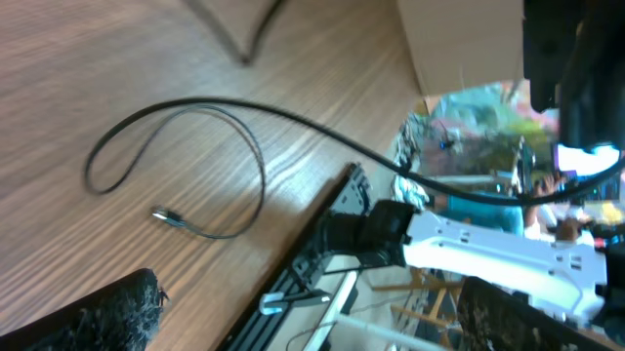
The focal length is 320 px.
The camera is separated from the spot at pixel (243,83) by four hundred eighteen millimetres.
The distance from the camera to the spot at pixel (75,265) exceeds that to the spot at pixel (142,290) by one hundred ninety-six millimetres.
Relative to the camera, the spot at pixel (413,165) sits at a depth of two thousand four hundred eighty-seven millimetres.
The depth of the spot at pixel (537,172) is one thousand eight hundred sixty-three millimetres.
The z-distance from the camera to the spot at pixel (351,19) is six hundred millimetres.
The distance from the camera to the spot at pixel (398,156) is two thousand three hundred fifty-eight millimetres.
